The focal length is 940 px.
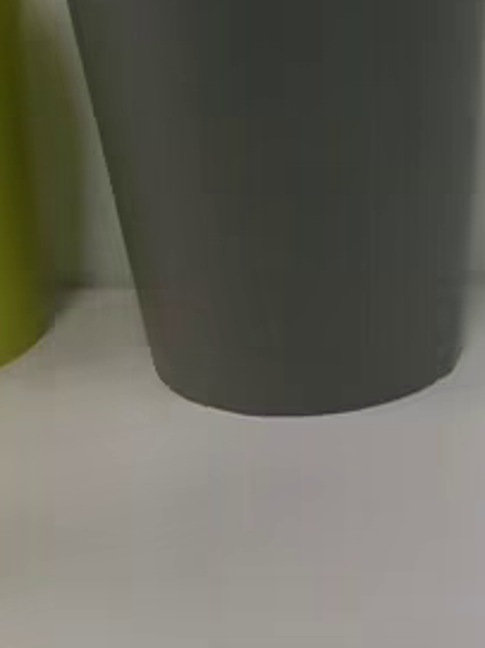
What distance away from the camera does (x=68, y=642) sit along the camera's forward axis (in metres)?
0.295

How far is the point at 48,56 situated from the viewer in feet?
1.816

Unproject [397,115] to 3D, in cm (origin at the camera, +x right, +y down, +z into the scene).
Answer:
(6.1, -8.2, 37.1)

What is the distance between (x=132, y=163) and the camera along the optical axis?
1.319 ft

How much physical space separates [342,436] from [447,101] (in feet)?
0.476

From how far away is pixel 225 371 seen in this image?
424mm

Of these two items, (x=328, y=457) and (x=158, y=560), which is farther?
(x=328, y=457)

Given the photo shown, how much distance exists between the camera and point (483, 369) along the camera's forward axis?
451 millimetres

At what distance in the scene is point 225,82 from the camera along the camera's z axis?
359 millimetres

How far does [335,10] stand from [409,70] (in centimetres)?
4.1

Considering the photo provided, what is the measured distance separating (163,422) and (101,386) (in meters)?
0.054

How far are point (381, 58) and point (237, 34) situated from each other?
5.6 centimetres

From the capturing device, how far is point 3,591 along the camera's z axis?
32.2 centimetres

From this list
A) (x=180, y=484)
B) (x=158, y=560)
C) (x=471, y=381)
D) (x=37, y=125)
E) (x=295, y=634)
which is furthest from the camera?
(x=37, y=125)

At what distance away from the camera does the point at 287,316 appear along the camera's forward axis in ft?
1.320

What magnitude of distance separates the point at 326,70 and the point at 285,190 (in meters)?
0.050

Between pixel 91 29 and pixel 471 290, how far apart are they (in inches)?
10.84

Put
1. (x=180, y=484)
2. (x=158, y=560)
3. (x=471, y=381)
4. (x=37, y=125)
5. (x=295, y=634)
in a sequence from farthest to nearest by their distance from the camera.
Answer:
1. (x=37, y=125)
2. (x=471, y=381)
3. (x=180, y=484)
4. (x=158, y=560)
5. (x=295, y=634)

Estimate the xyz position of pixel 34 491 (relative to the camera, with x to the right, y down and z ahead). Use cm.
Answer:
(-8.5, 6.8, 38.1)

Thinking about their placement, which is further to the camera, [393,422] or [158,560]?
[393,422]

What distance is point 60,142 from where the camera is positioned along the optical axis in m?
0.579

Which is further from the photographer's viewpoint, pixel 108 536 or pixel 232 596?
pixel 108 536

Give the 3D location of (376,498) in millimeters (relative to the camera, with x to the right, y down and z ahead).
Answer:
(49, 65, 359)
